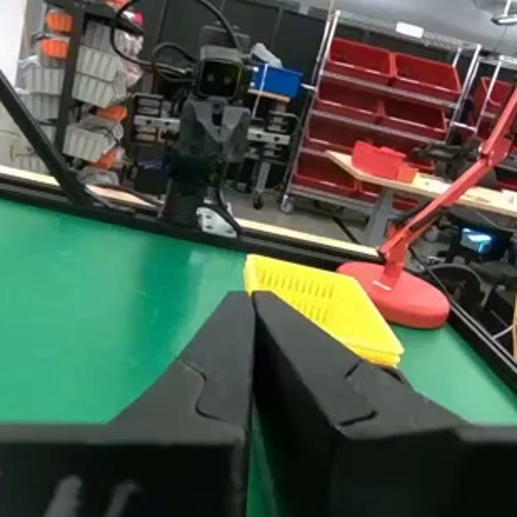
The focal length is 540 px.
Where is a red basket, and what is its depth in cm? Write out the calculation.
Location: (429, 77)
Opposite edges: (398, 71), (460, 84)
Size in the image = √((460 - 398)² + (84 - 71)²) = 63 px
Real size ≈ 42.5 cm
Distance = focal length · real size / size in the image = 540 · 42.5 / 63 = 364.3 cm
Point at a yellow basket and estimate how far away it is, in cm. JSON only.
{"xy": [321, 292], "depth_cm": 51.9}
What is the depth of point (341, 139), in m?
3.721
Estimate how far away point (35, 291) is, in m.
0.506
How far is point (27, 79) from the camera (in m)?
2.644
